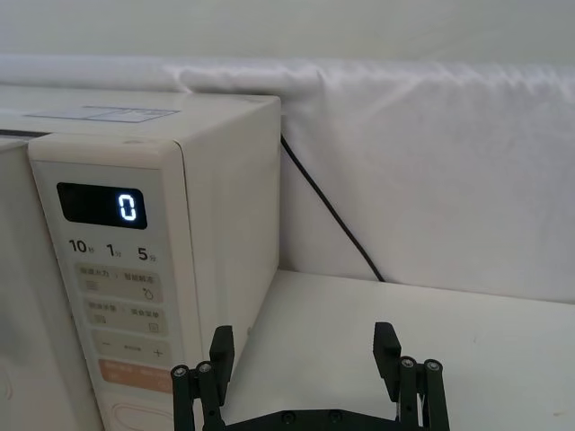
Can you tell how far the display at (102,206) is from the camera?
19.6 cm
How far off is pixel (541,43) from whoever took this picture?
45.8 cm
Looking at this photo, would you say pixel (541,89) is nearer to the camera than pixel (126,86)? Yes or no?
yes
Looking at this photo, what's the depth of pixel (538,174)?
41.6 cm
Can you tell how far pixel (54,34) is from the camera?
57.8 cm
